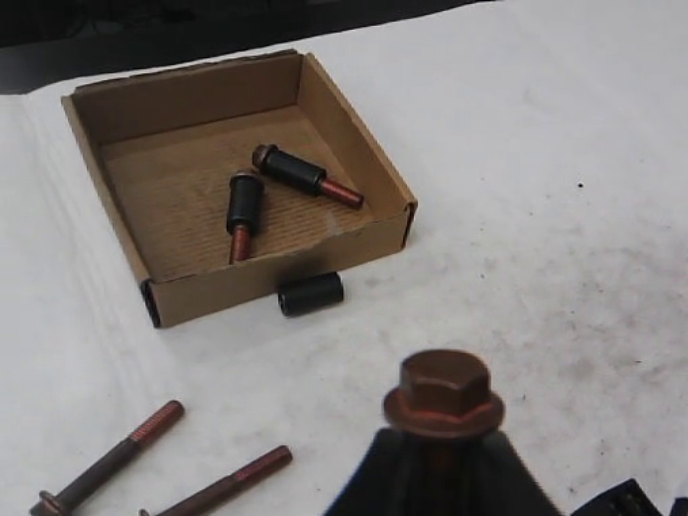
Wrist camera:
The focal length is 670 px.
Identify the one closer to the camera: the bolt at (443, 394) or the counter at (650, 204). the bolt
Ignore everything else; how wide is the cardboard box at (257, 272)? about 15.5 centimeters
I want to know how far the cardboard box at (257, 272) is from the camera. about 35.2 centimeters
